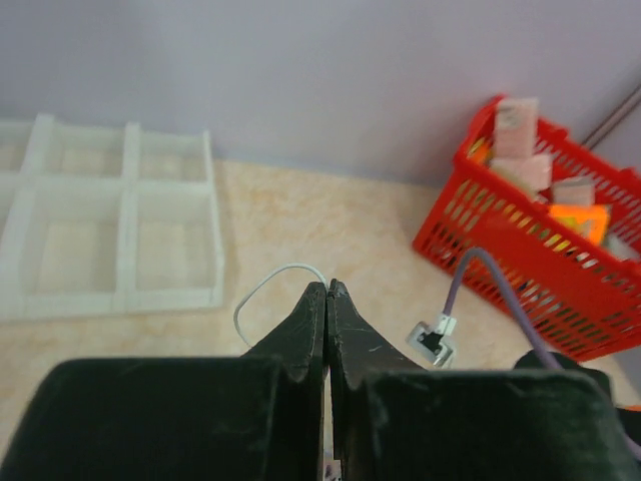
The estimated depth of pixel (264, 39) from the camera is 617 millimetres.
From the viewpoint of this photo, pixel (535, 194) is 682 millimetres away.
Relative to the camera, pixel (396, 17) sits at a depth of 624 millimetres.
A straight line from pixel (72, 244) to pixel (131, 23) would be 332 millimetres long.
